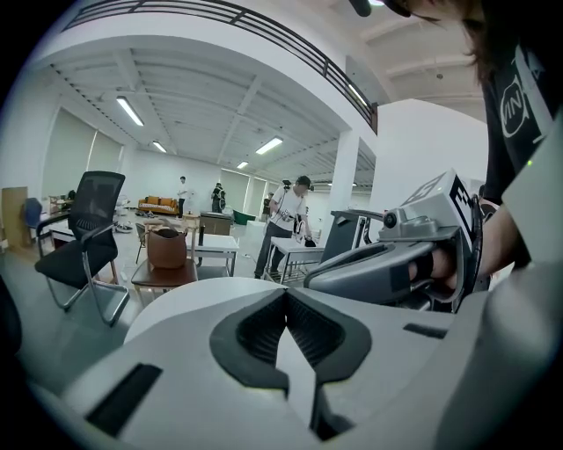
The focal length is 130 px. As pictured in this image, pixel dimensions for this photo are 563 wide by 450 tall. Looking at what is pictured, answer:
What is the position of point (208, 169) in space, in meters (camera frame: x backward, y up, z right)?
(-4.564, 2.091, -2.897)

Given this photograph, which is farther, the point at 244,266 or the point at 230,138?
the point at 230,138

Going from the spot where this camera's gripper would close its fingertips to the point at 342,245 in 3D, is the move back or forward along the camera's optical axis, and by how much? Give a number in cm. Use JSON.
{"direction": "forward", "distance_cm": 113.4}

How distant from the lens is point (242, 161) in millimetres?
4451

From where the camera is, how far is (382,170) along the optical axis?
2.159 m

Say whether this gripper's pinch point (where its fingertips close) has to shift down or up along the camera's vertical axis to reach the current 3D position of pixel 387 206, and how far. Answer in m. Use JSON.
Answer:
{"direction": "up", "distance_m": 0.343}

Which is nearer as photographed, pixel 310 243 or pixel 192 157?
pixel 310 243

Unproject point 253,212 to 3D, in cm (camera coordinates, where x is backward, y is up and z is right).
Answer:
(-501.8, 41.1, -114.6)

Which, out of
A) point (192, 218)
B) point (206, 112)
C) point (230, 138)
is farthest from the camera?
point (192, 218)

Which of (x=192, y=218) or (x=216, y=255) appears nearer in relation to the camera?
(x=216, y=255)

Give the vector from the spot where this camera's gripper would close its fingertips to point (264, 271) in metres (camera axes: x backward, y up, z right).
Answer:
(-1.933, -0.720, -0.317)

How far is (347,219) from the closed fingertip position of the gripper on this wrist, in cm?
128.8

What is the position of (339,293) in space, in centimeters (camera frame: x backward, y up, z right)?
(-8.9, -5.3, 4.2)

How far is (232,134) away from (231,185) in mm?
2059

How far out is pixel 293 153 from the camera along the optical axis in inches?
148.08

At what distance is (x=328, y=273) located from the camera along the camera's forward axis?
9.9 centimetres

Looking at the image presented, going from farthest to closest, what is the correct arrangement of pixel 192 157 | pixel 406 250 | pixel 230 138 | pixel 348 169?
pixel 192 157 > pixel 230 138 > pixel 348 169 > pixel 406 250

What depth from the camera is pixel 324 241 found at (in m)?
1.985

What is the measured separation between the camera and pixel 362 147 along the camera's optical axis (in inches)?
83.58

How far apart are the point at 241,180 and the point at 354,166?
4.009 metres

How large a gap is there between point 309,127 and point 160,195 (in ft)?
18.462

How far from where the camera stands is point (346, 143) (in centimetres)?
181.2

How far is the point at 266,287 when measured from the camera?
0.443 metres

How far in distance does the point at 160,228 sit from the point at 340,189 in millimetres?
2117

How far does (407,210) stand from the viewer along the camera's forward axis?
4.58 inches

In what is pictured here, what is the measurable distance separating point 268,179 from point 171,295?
505.3 centimetres

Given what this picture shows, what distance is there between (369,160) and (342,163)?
142.0cm
